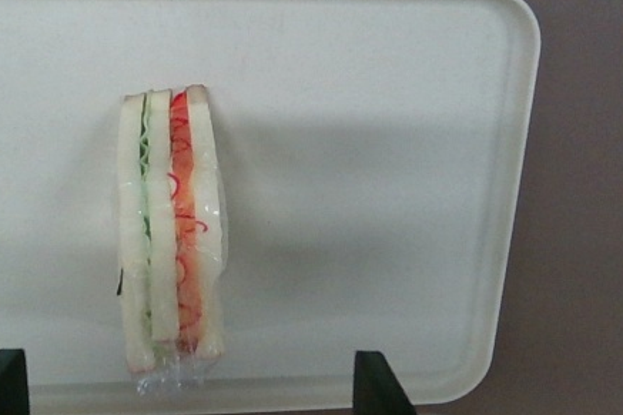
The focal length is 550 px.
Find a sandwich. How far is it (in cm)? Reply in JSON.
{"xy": [174, 237], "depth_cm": 26.2}
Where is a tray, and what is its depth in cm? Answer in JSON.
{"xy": [375, 187], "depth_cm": 33.5}
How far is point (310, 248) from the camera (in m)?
0.342
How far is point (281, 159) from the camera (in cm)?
32.6
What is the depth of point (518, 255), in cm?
35.6
